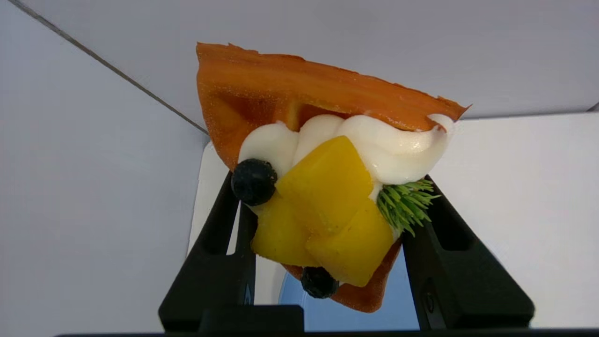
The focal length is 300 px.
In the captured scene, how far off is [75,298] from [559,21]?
1.287 ft

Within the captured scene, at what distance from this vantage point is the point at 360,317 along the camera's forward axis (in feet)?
0.924

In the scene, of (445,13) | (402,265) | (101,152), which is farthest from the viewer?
(402,265)

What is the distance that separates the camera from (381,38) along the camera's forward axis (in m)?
0.210

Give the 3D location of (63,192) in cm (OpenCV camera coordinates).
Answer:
(-18.2, 1.5, 22.6)

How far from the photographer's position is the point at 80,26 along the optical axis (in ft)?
0.701

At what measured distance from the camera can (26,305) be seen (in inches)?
8.01

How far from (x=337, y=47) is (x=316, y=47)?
0.016m

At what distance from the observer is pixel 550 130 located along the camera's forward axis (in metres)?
0.289

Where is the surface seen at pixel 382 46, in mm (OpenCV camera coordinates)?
(56, -91, 217)

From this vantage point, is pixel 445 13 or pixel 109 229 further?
pixel 109 229

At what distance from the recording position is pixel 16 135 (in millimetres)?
197

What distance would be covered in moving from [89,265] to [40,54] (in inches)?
6.43

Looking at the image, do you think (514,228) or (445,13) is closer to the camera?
(445,13)

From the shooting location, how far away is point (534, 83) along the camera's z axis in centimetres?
24.7

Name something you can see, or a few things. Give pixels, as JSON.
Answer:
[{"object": "triangle bread", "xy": [323, 140]}]

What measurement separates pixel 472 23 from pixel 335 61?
9.5 cm

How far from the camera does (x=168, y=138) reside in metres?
0.332
